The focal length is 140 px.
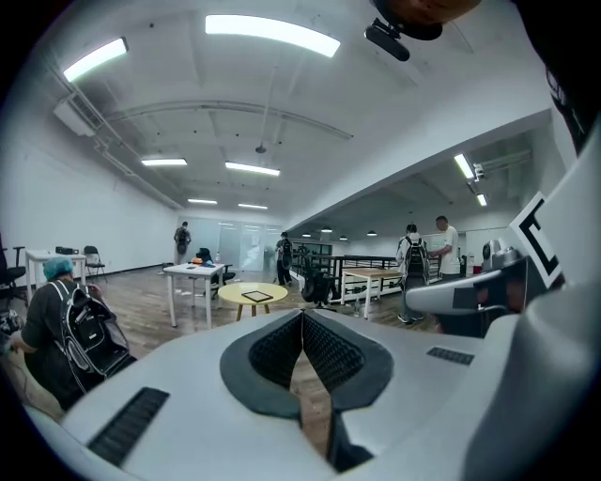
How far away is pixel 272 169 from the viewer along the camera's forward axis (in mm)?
2933

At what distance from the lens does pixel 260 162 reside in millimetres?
3764

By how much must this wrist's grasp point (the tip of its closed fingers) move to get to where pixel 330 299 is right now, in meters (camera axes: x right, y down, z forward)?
(0.397, 0.799, 1.832)

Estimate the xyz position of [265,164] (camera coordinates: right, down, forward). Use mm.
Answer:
(-1145, -2358, 4055)

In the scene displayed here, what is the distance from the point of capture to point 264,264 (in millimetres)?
5967

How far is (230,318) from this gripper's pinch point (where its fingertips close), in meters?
2.413

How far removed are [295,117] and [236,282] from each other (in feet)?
14.341

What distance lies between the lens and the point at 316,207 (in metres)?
3.836

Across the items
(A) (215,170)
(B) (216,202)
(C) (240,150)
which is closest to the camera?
(C) (240,150)

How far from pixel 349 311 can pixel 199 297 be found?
3.004 meters

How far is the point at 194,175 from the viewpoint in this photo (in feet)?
14.468

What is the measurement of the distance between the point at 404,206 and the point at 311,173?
445.9 centimetres

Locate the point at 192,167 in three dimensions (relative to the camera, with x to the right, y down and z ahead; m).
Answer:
(-3.815, -2.525, 3.886)

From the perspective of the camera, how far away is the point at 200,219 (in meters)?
5.251

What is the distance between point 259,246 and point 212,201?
2.731 metres

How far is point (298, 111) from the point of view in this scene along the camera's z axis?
6.791ft

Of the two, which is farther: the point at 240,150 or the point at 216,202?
the point at 216,202

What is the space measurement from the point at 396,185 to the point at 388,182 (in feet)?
10.840

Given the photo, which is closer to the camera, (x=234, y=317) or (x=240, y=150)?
(x=234, y=317)

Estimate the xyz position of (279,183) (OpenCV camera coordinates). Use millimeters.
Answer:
(-899, -2254, 5379)

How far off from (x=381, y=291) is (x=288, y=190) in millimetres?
5228

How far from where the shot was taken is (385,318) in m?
2.044

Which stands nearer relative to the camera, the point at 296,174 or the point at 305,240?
the point at 296,174

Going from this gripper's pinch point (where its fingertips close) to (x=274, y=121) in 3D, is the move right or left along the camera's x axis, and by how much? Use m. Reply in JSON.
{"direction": "left", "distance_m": 0.568}

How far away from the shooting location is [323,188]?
352.5cm

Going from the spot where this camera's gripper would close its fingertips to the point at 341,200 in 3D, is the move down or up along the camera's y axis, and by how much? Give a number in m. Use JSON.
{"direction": "up", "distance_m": 0.862}

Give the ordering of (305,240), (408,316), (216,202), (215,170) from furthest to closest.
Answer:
(305,240) > (216,202) > (215,170) > (408,316)
